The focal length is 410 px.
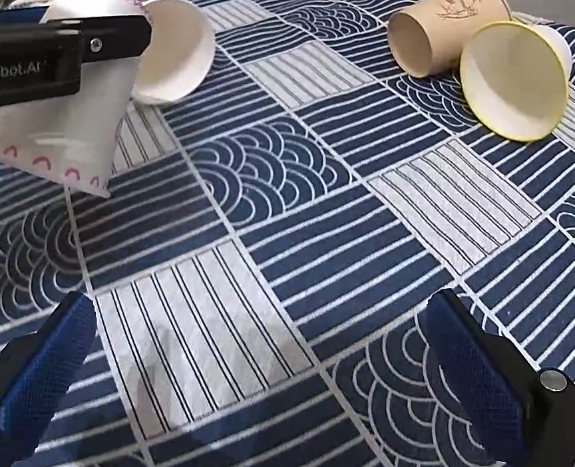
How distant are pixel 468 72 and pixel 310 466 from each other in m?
0.236

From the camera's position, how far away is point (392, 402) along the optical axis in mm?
142

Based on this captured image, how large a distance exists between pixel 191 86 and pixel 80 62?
6.95 inches

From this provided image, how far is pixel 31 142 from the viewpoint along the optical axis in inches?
5.30

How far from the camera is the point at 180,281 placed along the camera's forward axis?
17.9cm

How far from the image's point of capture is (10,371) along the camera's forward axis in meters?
0.071

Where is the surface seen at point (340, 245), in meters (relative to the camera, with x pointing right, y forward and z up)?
(0.024, 0.187, -0.006)

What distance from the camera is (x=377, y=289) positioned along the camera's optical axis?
6.81 inches

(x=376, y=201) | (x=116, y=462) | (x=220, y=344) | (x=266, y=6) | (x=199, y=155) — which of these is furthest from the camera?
(x=266, y=6)

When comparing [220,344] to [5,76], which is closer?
[5,76]

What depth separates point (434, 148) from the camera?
0.747ft

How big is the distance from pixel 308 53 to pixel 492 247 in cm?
20.8

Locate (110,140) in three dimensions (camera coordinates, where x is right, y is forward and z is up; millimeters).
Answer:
(-77, 163, 39)

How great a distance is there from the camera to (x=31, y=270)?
0.595ft

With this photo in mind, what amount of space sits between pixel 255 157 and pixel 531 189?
161 millimetres

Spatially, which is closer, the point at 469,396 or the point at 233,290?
the point at 469,396

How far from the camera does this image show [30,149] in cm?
13.5
